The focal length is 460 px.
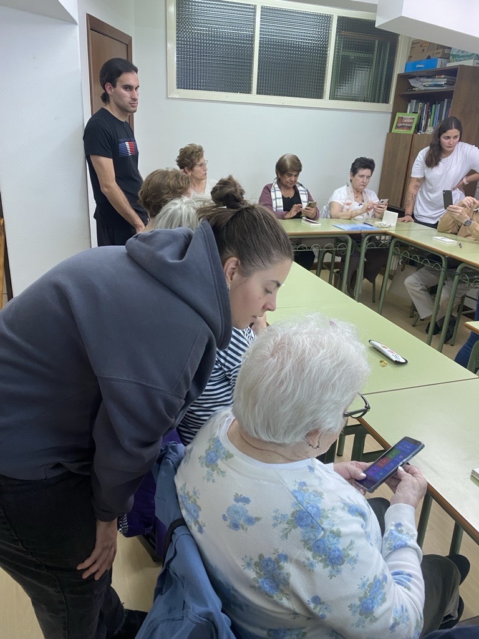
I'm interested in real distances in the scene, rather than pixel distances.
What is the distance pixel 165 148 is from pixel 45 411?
168 inches

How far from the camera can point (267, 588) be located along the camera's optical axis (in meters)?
0.73

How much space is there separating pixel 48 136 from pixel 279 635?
3.34 metres

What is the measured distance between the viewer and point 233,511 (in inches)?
29.3

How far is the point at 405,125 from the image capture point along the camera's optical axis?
195 inches

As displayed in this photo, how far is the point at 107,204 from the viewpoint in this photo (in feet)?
10.2

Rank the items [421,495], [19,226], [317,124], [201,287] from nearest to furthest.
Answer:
[201,287] → [421,495] → [19,226] → [317,124]

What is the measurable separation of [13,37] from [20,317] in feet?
9.89

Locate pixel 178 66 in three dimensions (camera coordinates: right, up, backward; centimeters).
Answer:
(-58, 240, -436)

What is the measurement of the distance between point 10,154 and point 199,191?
1.32 m

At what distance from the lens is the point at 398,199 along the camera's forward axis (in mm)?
5086

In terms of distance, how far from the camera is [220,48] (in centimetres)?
439

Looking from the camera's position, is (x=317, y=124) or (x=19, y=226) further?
(x=317, y=124)

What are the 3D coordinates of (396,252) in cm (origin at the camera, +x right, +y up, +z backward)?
(134, 57, -391)

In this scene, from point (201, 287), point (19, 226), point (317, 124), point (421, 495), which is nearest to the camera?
point (201, 287)

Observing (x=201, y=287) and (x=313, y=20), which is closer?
(x=201, y=287)

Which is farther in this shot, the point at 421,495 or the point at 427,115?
the point at 427,115

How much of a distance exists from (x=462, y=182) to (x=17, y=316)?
14.0 feet

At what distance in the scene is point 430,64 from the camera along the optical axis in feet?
14.9

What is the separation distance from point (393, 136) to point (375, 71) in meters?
0.70

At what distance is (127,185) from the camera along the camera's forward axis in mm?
3146

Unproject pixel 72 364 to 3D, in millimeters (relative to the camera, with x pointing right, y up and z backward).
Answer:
(-287, -77, -790)

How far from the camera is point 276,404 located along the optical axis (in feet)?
2.54
